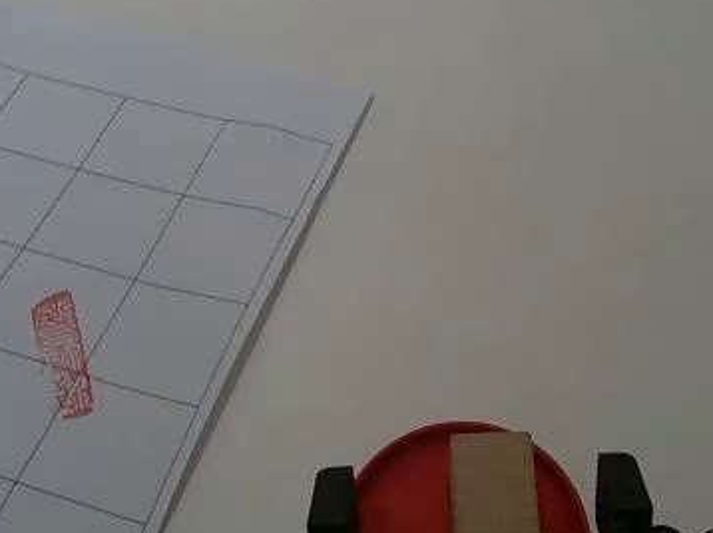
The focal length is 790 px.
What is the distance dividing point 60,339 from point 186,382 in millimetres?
41

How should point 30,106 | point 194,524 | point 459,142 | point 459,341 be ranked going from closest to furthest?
point 194,524
point 459,341
point 459,142
point 30,106

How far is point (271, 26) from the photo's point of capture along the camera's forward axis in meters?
0.302

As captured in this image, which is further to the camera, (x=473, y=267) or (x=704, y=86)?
(x=704, y=86)

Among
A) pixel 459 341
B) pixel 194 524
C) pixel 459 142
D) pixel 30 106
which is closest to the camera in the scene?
pixel 194 524

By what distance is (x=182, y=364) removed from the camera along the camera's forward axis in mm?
238

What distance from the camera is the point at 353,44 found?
29.4cm

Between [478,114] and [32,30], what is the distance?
170 millimetres

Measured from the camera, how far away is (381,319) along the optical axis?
240mm

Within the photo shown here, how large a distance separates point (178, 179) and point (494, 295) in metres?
0.112

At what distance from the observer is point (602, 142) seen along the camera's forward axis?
264mm

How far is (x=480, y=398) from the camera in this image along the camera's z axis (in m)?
0.225

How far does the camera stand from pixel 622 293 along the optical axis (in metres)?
0.238

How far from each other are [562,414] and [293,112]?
0.140m

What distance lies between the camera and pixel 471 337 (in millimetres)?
235

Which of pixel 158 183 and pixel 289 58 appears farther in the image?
pixel 289 58

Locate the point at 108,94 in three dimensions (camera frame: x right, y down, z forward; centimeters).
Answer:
(-8.7, -6.1, 29.2)

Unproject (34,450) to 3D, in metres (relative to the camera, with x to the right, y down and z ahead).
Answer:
(-0.088, 0.051, 0.228)

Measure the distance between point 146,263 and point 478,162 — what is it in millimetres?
113

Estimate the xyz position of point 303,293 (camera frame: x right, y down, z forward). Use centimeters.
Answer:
(-1.6, 0.8, 24.7)

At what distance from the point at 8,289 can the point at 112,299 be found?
0.032 meters

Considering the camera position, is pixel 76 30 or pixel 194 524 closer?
pixel 194 524

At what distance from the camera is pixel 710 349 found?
226 mm
